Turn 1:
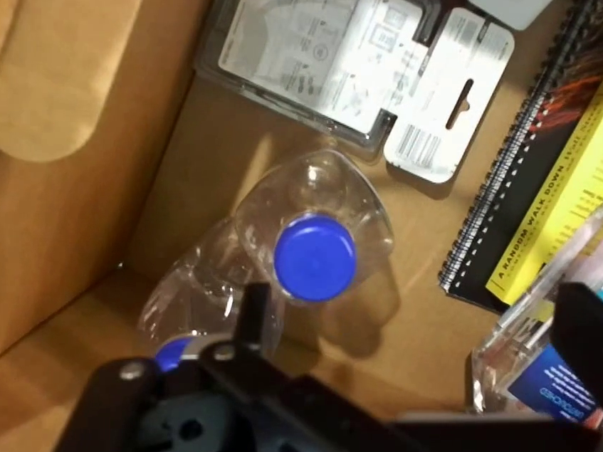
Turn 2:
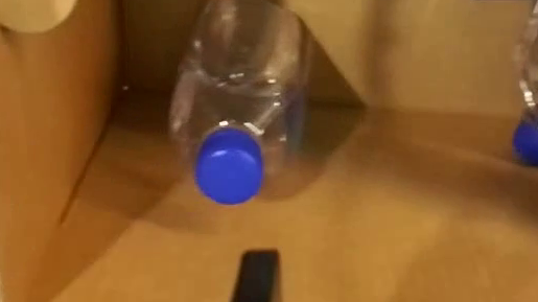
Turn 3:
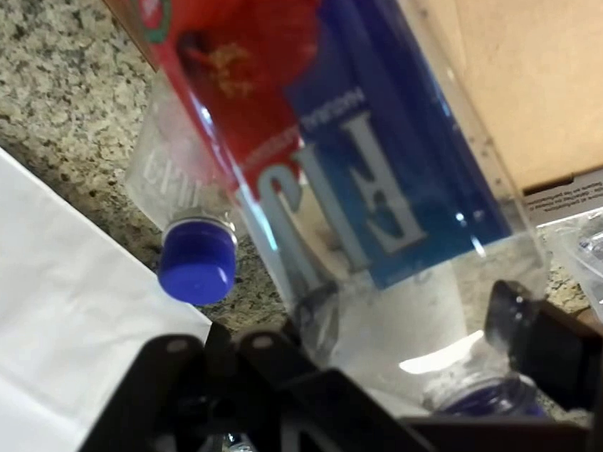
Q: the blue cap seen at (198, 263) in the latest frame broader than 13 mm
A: Yes.
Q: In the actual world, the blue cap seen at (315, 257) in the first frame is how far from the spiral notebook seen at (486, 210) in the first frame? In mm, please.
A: Roughly 202 mm.
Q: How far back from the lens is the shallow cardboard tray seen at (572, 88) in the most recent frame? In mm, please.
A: Roughly 379 mm.
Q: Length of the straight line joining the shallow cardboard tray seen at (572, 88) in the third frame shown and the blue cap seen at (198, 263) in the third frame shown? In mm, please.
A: Roughly 314 mm.
